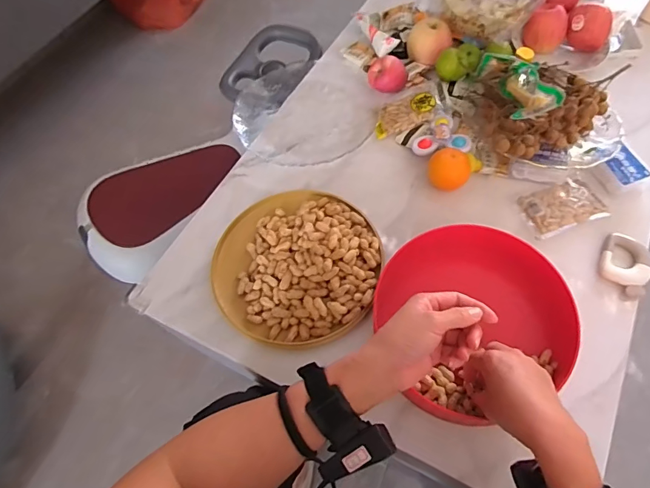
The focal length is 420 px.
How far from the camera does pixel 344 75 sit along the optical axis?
2.605ft

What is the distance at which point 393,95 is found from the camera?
2.471 ft

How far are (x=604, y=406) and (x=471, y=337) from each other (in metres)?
0.236

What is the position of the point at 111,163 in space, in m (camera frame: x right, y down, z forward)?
(-0.602, -0.229, 1.266)

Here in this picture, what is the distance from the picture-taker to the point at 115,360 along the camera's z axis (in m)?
0.911

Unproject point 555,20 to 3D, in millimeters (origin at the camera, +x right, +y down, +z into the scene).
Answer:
(413, -399, 720)

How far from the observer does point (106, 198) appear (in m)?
0.901

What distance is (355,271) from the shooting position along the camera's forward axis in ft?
1.883

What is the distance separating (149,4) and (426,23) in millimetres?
1112

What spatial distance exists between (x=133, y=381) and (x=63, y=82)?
0.909 metres

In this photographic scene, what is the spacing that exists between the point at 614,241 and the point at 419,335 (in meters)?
0.400

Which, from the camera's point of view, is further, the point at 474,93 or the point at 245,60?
the point at 245,60

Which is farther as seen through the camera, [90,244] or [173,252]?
[90,244]

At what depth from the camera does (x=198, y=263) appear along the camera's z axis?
24.60 inches

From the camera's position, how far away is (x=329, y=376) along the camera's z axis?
40.0 centimetres

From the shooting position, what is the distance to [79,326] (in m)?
1.003

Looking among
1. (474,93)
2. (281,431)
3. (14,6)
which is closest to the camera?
(281,431)

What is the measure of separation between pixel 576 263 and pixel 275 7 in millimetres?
1476

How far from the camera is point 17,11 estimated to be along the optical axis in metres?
1.132

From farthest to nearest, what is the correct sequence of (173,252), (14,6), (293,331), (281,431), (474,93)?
(14,6), (474,93), (173,252), (293,331), (281,431)

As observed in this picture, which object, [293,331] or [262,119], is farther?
[262,119]

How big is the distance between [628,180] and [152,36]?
1483 mm

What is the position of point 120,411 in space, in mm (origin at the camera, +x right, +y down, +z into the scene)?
(-415, 342, 907)
